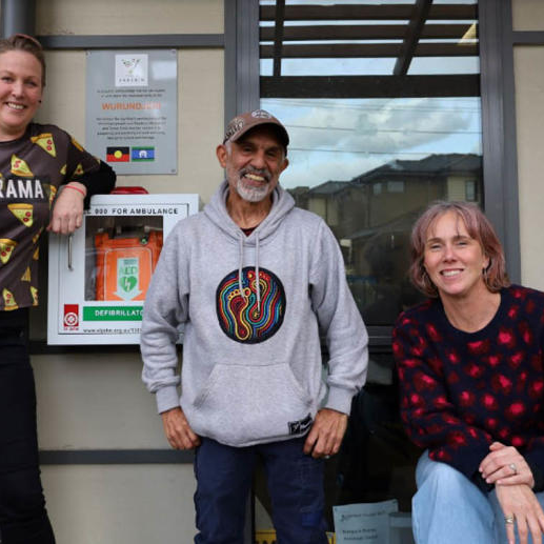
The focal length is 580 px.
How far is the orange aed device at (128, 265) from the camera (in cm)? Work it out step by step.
Edge pixels: (128, 233), (128, 301)
True size ≈ 28.8 cm
Size in the image = 301 − 233 = 68 px
Distance from the camera = focal length × true size ÷ size in the image = 580 × 28.8 ÷ 68 = 245.6 cm
